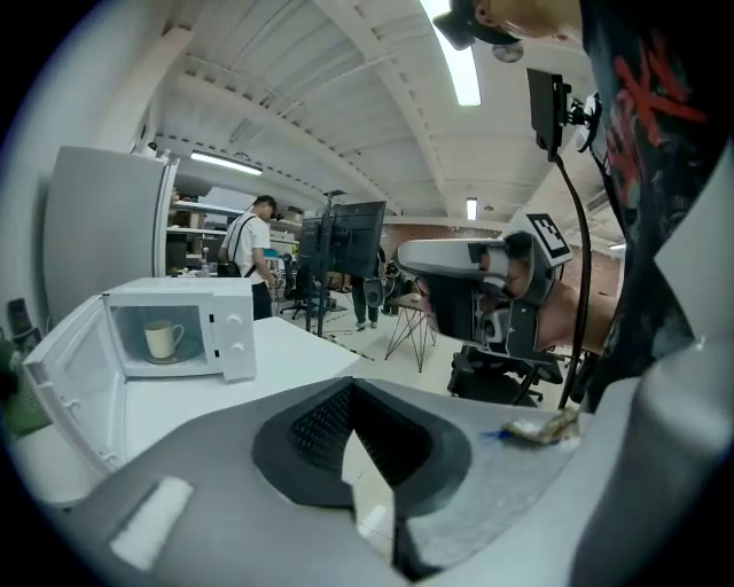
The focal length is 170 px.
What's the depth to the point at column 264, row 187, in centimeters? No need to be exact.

330 centimeters

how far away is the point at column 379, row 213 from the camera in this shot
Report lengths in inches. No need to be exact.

57 inches

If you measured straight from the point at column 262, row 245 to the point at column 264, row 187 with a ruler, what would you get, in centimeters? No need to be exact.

328 centimeters

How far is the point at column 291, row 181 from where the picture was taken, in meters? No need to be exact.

3.52 meters

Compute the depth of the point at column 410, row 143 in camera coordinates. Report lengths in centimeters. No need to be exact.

205 centimeters

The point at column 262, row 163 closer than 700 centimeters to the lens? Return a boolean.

true

